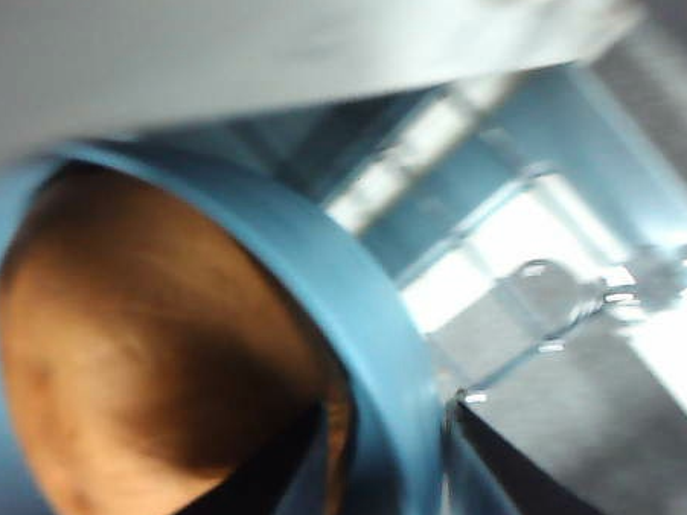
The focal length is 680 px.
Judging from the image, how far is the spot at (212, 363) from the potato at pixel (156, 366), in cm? 1.0 centimeters
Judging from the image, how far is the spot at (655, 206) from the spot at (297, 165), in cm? 10.8 centimeters
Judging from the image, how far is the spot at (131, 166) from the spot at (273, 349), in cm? 4.1 centimeters
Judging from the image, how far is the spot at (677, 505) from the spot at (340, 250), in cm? 17.7 centimeters
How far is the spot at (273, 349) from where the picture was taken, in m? 0.122 meters
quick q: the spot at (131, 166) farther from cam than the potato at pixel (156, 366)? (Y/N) N
